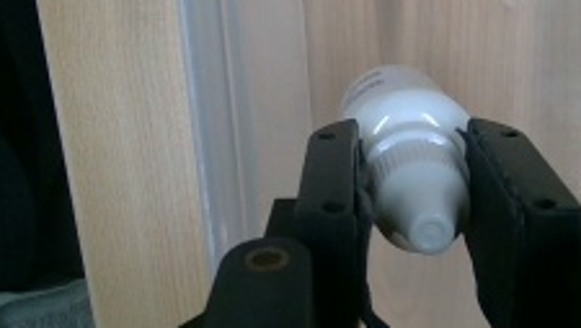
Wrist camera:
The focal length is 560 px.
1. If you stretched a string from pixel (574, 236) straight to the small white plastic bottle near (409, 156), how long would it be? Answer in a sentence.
I get 3.2 cm.
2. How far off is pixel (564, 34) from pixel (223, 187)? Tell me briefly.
Looks like 12.9 cm.
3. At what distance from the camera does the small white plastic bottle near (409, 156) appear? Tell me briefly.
Somewhere near 9.4 cm.
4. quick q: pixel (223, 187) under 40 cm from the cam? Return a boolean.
true
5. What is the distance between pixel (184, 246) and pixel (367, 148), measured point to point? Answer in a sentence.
It comes to 12.6 cm.
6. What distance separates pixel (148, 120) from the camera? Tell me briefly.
Close to 20.2 cm.
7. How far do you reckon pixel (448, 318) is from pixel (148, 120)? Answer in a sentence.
That's roughly 13.1 cm.
